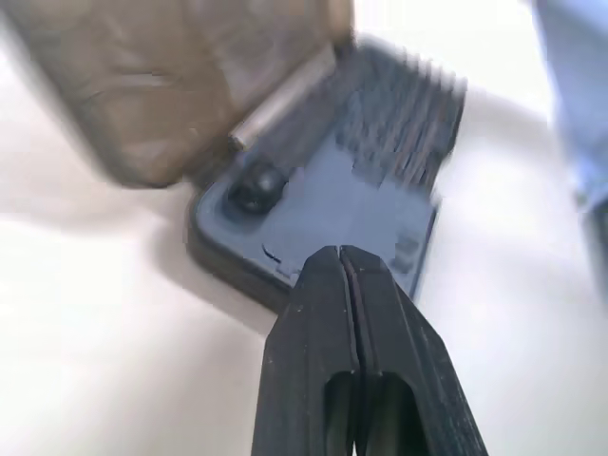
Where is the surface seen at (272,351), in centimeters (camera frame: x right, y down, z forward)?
(-0.5, 2.0, 6.2)

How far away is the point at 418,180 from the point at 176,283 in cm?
11.1

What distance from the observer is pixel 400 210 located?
152mm

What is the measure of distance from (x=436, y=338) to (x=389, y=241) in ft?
0.25

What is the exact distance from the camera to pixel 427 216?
0.16m

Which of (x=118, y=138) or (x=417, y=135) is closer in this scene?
(x=118, y=138)

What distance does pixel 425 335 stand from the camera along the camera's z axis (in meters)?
0.07

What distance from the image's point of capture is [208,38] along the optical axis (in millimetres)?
126

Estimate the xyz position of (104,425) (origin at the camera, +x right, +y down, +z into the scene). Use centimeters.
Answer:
(-4.9, 4.8, 9.1)

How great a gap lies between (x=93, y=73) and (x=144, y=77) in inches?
0.54

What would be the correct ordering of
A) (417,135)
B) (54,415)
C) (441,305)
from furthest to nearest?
(417,135) > (441,305) > (54,415)

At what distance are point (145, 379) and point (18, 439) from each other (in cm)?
2.8

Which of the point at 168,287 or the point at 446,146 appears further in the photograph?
the point at 446,146

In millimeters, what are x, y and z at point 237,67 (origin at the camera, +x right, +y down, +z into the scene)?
(-26, -63, 144)

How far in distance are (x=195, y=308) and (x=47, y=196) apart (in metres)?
0.06

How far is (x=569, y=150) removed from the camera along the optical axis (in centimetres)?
28.0

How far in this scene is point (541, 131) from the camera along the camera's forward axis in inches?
11.14

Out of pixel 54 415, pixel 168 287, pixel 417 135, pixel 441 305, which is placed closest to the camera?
pixel 54 415

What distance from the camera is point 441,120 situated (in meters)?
0.21

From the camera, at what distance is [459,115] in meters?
0.22

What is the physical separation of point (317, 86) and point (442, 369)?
0.15 m

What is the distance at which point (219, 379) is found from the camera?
0.11m
